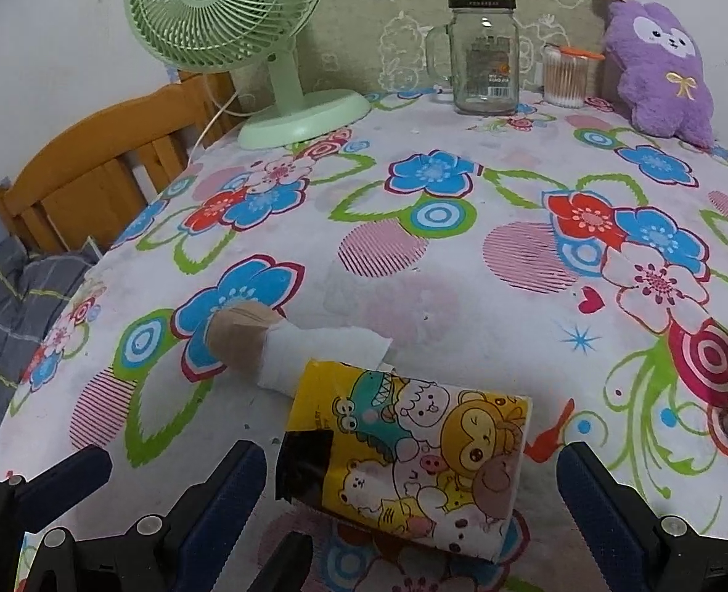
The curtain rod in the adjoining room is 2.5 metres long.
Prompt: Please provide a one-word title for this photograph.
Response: Tabletop

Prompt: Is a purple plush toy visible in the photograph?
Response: Yes, it is.

Prompt: What's the distance from my viewpoint to the point @ <475, 239> in cm?
Response: 21.5 centimeters

Prompt: Who is nearer to the camera, the point at <324, 411> or the point at <172, 439>?
Response: The point at <324, 411>

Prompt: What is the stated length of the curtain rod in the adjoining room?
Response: The curtain rod is 2.5 metres long.

Prompt: Let me know whether the point at <365, 354> is farther from the camera than 40 centimeters.
Response: Nope

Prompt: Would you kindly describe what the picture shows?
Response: A yellow pack printed with cartoon animals lies on a floral-patterned tablecloth in front of dark gripper fingers, with a pale green fan, a glass jar, a container of cotton swabs and a purple plush toy behind it.

Prompt: Which is farther away in this picture, the yellow cartoon-print tissue pack @ <413, 461> or the point at <280, 256>?
Response: The point at <280, 256>

